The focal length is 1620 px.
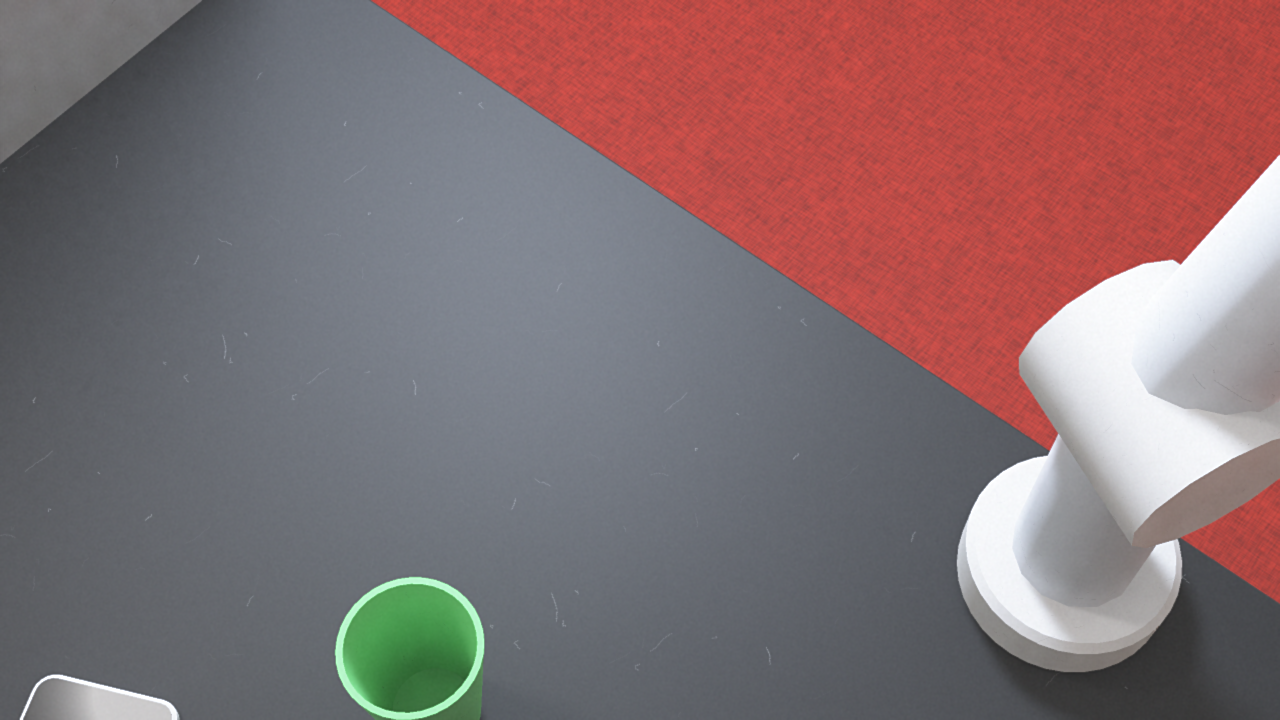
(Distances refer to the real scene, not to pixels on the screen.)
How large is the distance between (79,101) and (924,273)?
99.1 cm

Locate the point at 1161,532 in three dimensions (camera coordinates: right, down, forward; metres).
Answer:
(0.213, 0.070, 0.661)

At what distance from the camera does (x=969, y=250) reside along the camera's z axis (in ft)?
5.739

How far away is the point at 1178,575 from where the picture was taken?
796mm

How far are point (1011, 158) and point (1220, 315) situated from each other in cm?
124.6

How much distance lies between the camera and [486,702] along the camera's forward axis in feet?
2.629

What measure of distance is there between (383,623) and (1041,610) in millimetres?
315

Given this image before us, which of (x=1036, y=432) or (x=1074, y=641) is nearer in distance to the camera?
(x=1074, y=641)

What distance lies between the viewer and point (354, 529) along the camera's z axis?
0.847 m

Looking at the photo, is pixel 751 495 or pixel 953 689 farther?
pixel 751 495

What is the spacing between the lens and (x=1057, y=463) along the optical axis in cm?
71.3

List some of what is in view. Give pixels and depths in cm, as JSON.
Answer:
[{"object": "cup", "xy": [413, 652], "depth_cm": 78.7}]

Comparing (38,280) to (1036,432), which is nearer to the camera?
(38,280)

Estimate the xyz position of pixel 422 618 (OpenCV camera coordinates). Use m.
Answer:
(-0.102, 0.121, 0.761)

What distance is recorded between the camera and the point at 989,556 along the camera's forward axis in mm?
800

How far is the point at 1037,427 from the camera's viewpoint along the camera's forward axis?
164.4 centimetres

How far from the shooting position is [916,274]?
1735 mm

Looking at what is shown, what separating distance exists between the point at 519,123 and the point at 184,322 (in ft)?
0.753
